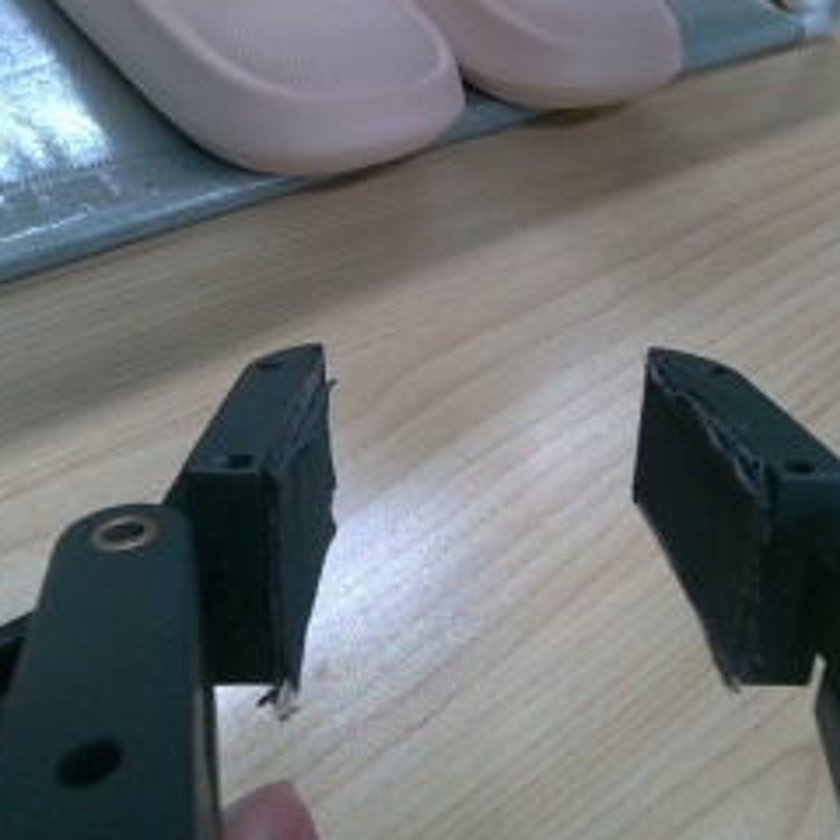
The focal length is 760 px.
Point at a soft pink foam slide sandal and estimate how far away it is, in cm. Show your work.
Pixel: (309, 85)
Edge pixels: (138, 87), (460, 87)
Size in the image = 460 - 138 = 322 px
Real size ≈ 9.2 cm
Distance = focal length · real size / size in the image = 760 · 9.2 / 322 = 21.7 cm
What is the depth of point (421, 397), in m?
0.199
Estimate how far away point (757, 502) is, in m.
0.079
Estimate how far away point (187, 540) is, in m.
0.075
